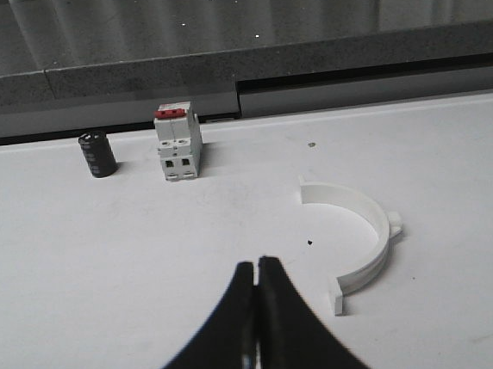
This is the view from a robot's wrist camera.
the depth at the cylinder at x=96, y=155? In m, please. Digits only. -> 0.471
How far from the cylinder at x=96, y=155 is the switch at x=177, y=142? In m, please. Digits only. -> 0.098
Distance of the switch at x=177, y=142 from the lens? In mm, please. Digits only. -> 447
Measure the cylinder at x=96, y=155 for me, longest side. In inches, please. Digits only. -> 2.1
